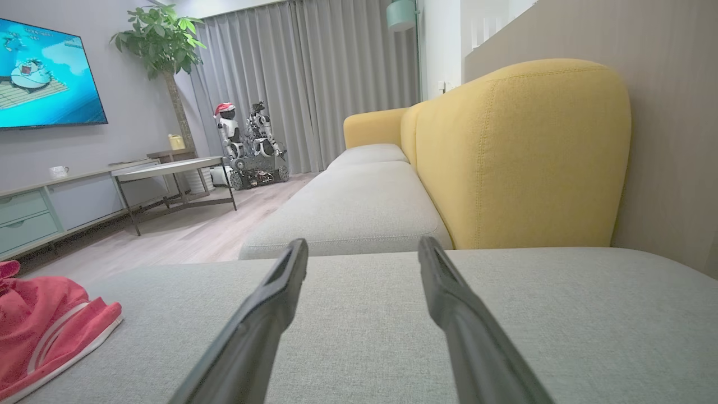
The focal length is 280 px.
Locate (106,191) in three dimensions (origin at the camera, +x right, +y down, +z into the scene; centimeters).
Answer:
(-196.8, -25.5, 209.0)

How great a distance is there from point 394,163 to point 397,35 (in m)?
2.551

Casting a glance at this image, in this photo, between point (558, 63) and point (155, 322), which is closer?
point (155, 322)

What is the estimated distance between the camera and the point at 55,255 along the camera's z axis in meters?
1.853

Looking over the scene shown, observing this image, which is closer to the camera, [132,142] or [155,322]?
[155,322]

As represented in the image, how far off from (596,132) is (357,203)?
1.826ft

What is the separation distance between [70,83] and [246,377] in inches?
124.50

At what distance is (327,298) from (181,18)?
3735mm

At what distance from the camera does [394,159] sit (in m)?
1.767

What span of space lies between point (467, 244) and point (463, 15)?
154.8 cm

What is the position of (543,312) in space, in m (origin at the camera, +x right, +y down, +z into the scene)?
(0.201, 0.097, 0.298)

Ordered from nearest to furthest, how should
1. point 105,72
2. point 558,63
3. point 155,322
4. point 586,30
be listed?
point 155,322
point 558,63
point 586,30
point 105,72

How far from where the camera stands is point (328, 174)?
141.6cm

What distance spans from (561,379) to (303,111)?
3878mm

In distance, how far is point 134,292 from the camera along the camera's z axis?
46.4cm

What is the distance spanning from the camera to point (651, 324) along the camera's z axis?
266mm

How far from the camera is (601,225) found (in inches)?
21.61

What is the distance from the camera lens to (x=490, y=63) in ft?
4.060

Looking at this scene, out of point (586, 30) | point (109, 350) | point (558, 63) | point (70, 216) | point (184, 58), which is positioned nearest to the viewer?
point (109, 350)

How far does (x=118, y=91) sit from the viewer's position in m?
2.489

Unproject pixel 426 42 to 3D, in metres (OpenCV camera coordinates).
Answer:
(0.669, -1.832, 2.749)

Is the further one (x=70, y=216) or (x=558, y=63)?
(x=70, y=216)

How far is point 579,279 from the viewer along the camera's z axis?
35.4cm
